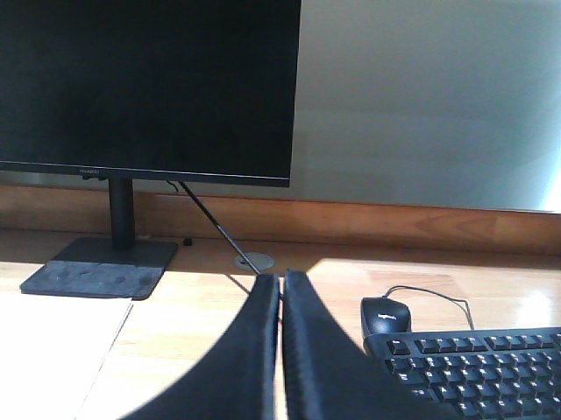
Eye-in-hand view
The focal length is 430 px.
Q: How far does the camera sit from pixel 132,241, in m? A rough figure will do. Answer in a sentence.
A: The camera sees pixel 132,241 at a depth of 0.72 metres.
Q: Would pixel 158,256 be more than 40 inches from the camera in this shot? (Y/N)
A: N
